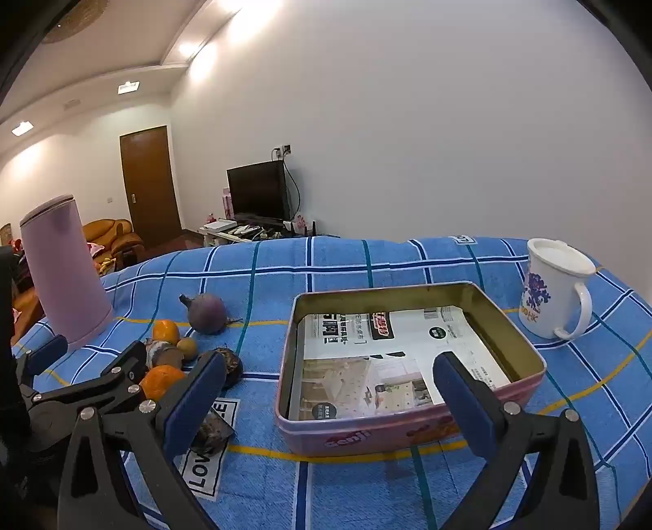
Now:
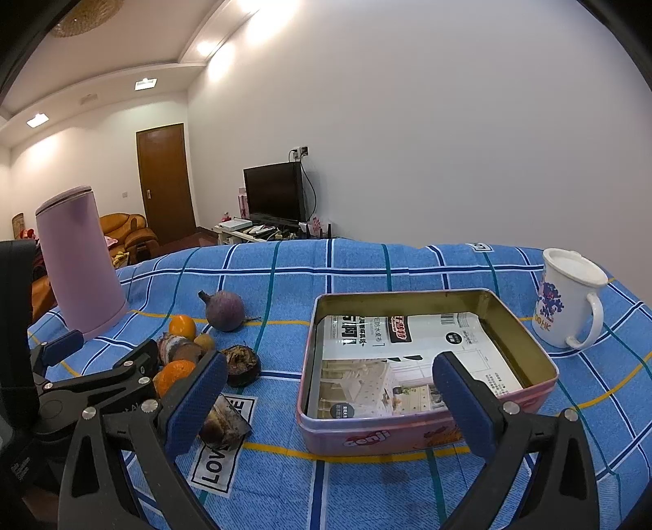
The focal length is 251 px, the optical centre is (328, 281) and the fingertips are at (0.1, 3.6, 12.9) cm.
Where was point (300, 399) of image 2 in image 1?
[279, 401]
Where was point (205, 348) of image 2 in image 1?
[188, 352]
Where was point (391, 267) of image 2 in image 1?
[372, 263]
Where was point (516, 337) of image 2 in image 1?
[502, 330]
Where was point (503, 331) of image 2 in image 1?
[488, 324]
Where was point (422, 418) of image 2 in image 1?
[406, 416]
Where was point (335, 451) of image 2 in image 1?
[318, 451]
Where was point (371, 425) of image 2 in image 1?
[353, 425]
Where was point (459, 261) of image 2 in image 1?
[441, 255]
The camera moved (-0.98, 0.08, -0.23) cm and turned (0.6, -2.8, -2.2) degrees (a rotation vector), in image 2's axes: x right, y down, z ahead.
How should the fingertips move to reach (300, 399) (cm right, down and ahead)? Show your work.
Match in image 1: (279, 401)
Lens distortion: too large to triangulate
Estimated depth ≈ 14.7 cm
Right of the camera ≈ -1.8 cm
Down from the camera ≈ 7.6 cm
From the fingertips = (right, down, depth) - fingertips = (-1.8, 7.6, 14.7) - (0.1, 3.6, 12.9) = (-1.9, 4.0, 1.8) cm
Between the fingers? no
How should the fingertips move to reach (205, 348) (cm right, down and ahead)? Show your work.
Match in image 1: (188, 352)
Lens distortion: too large to triangulate
Estimated depth ≈ 23.7 cm
Right of the camera ≈ -13.1 cm
Down from the camera ≈ 7.2 cm
From the fingertips = (right, down, depth) - fingertips = (-13.1, 7.2, 23.7) - (0.1, 3.6, 12.9) = (-13.2, 3.6, 10.8) cm
Between the fingers? no
